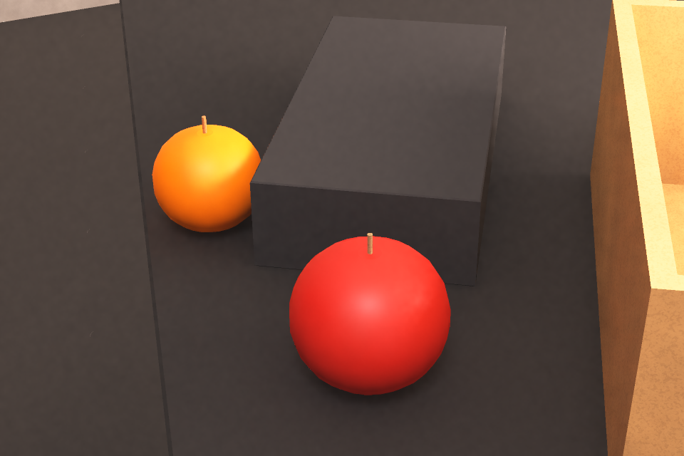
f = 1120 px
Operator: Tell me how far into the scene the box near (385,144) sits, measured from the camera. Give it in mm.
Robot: ~646 mm
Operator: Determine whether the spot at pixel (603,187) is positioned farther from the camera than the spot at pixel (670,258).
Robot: yes
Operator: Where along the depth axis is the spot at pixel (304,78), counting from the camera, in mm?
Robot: ~723 mm
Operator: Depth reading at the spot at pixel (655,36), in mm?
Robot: ~661 mm
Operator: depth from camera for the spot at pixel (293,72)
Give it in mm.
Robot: ~866 mm
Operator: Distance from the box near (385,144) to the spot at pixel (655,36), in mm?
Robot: ~173 mm
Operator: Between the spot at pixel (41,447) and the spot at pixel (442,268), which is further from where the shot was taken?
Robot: the spot at pixel (41,447)
